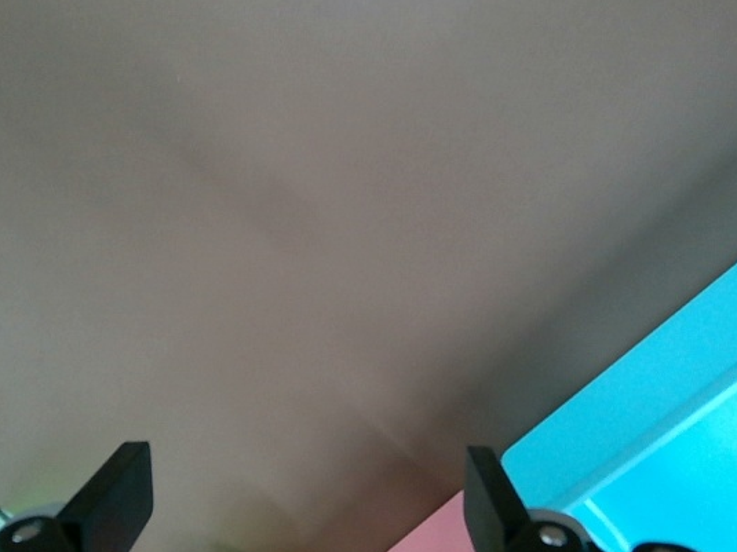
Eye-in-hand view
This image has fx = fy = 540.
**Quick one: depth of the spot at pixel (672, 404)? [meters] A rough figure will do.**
0.27 meters

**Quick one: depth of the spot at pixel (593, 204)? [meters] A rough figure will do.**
0.33 meters

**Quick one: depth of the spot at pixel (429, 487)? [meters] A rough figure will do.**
0.39 meters

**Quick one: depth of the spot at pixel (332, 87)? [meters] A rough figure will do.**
0.33 meters

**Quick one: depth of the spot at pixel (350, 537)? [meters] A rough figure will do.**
0.41 meters

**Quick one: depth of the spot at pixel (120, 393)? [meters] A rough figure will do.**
0.41 meters

